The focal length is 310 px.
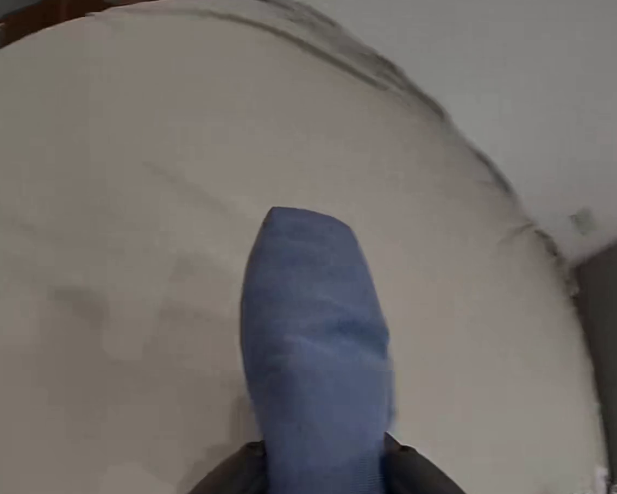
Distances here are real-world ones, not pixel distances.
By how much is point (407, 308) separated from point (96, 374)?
1.112 ft

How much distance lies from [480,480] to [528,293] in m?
0.598

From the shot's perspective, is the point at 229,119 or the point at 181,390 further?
the point at 229,119

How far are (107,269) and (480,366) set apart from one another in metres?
0.490

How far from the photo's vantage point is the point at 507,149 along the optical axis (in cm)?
115.5

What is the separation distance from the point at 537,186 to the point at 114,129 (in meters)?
1.586

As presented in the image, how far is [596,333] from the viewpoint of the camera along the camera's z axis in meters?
1.008

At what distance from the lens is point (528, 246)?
940mm

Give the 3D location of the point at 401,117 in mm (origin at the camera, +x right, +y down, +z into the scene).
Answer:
(235, -350, 758)

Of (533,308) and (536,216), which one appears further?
(536,216)

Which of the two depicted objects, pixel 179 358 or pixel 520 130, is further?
pixel 520 130

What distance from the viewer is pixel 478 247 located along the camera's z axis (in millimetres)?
610

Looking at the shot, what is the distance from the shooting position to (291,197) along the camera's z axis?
36.2 cm

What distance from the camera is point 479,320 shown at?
1.508 ft

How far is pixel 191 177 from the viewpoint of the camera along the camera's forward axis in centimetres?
30.1

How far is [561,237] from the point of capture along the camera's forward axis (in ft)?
4.268

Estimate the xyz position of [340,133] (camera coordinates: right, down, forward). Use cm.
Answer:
(5.3, -19.7, 51.5)

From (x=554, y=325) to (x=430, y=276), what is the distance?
2.247 ft

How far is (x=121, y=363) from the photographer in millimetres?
181

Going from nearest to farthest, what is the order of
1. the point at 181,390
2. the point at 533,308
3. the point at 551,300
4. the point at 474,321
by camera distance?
the point at 181,390, the point at 474,321, the point at 533,308, the point at 551,300

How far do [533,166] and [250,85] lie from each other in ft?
4.312

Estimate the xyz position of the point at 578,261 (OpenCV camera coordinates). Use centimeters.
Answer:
(153.6, 1.0, 132.4)

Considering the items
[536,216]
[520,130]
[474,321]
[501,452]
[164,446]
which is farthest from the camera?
[536,216]
